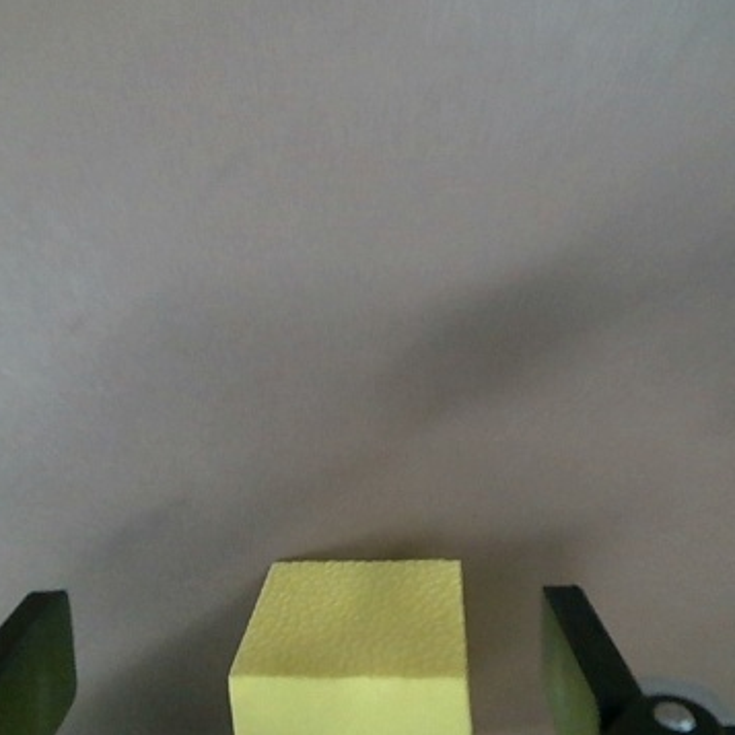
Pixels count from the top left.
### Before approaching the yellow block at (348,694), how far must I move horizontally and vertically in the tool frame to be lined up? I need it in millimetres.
right by 8 millimetres and down by 30 millimetres

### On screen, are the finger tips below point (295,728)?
no

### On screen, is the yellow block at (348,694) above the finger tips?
no

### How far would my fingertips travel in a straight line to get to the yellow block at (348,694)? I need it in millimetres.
34 millimetres

